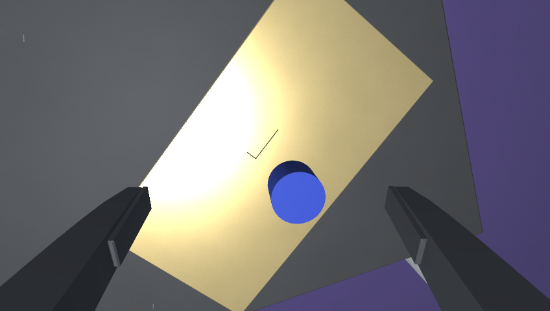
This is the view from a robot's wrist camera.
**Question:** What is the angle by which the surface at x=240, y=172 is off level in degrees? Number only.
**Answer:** 0

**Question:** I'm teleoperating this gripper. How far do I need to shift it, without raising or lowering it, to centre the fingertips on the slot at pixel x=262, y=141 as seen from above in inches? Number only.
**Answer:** 0.2

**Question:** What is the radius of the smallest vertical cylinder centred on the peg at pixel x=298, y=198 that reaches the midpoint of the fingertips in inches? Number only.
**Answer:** 1.2

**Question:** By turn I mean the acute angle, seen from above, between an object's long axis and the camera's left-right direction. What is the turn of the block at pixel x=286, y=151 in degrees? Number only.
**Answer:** 52

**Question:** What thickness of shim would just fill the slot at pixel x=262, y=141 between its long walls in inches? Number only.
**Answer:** 0.3

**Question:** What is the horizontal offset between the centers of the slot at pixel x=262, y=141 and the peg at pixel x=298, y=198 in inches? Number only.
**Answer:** 1.3

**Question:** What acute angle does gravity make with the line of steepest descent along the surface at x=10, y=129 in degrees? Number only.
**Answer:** 90

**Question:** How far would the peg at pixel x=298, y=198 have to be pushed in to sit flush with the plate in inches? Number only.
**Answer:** 1.0

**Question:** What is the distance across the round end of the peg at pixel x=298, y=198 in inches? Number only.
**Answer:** 1.2

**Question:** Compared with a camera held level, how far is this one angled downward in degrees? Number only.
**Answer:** 76

